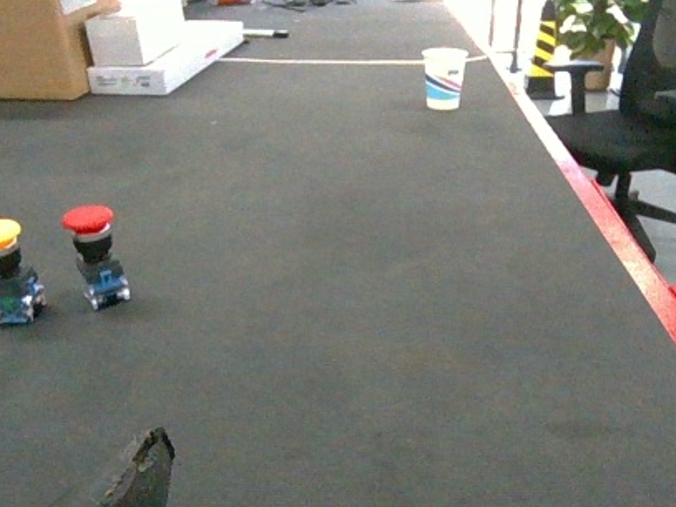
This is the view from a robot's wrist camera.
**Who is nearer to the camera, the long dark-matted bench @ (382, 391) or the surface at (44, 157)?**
The long dark-matted bench @ (382, 391).

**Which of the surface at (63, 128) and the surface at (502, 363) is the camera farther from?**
The surface at (63, 128).

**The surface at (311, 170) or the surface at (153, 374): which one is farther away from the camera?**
The surface at (311, 170).

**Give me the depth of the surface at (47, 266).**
63.8 centimeters.

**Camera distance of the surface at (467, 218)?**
73.3 centimeters.

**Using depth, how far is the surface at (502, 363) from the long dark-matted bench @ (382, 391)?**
9.6 centimeters.

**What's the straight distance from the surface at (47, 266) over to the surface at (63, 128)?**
47.4 centimeters.

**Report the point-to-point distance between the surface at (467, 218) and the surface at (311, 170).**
23.7 centimeters.

